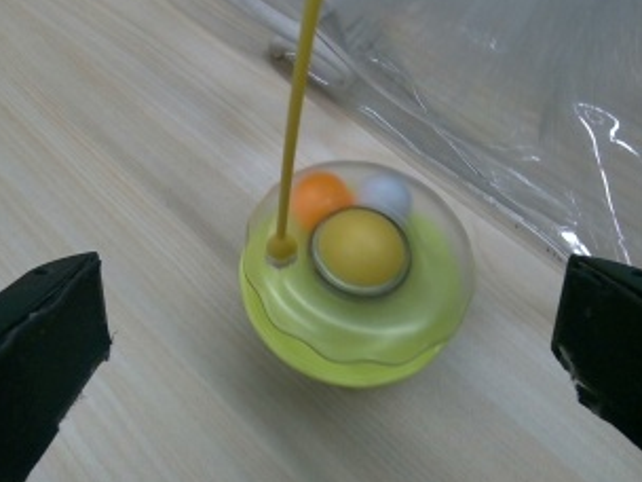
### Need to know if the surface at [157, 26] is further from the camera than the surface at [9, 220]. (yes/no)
yes

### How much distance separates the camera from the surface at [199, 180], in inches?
9.4

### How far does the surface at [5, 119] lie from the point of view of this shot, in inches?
9.7

